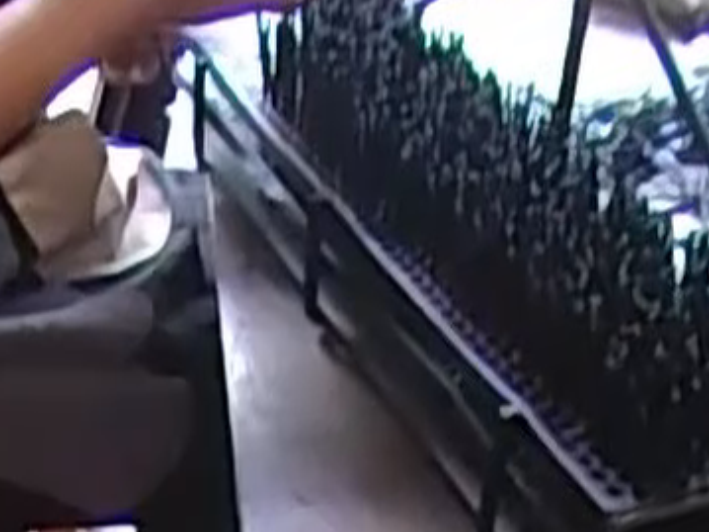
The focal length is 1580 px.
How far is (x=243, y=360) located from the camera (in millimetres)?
870

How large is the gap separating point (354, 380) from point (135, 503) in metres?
0.207

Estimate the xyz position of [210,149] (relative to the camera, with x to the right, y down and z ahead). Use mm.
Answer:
(-99, -80, 1087)

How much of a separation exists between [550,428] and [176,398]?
1.142 feet

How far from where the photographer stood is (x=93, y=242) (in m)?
1.051

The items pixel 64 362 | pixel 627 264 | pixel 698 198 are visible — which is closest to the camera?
pixel 627 264

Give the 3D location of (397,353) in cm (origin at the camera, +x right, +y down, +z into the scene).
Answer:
(2.3, 4.5, 82.3)

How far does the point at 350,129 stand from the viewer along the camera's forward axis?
0.904 metres

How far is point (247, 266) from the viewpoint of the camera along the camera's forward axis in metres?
1.015

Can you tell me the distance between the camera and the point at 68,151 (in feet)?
3.328

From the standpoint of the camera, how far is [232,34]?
1.038m

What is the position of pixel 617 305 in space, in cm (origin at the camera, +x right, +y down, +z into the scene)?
(11.4, 1.7, 68.9)

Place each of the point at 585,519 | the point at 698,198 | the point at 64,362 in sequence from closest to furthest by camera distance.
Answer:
the point at 585,519
the point at 64,362
the point at 698,198

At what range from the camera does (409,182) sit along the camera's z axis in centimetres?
83.4

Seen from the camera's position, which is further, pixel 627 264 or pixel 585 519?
pixel 627 264

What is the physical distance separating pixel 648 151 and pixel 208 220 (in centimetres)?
32.4

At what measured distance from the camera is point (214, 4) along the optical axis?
0.970 meters

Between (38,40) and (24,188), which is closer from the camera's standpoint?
(38,40)

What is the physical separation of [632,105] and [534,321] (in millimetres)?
531

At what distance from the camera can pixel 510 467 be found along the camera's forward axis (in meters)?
0.711

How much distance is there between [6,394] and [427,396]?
287 mm

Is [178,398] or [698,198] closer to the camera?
[178,398]

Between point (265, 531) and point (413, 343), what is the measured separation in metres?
0.130
